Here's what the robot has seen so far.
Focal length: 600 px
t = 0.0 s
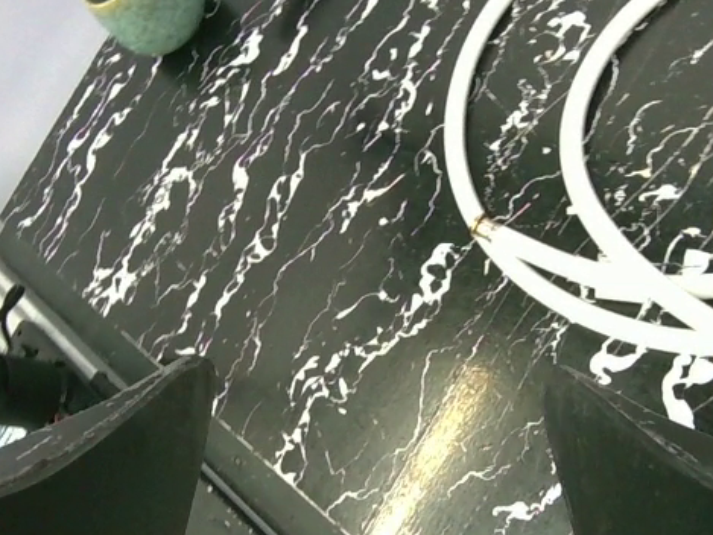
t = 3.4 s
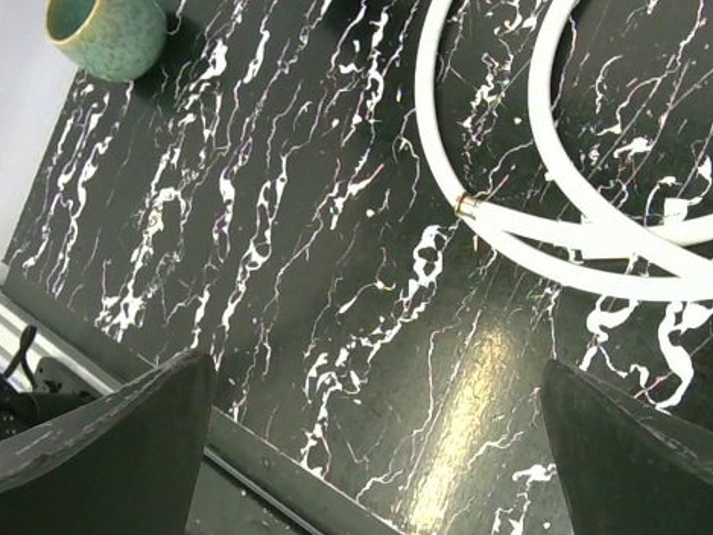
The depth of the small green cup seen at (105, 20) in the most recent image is five hundred seventy-seven millimetres.
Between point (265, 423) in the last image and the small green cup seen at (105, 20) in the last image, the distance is four hundred eight millimetres.
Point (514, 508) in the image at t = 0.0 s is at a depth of three hundred forty millimetres.
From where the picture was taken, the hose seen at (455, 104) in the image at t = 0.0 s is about four hundred thirty-seven millimetres away.
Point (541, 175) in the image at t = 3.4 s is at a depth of three hundred ninety-two millimetres.
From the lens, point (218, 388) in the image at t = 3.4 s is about five hundred two millimetres away.
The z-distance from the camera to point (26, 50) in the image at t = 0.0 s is seven hundred millimetres.
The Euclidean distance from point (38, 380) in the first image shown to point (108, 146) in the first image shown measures two hundred sixty-three millimetres.
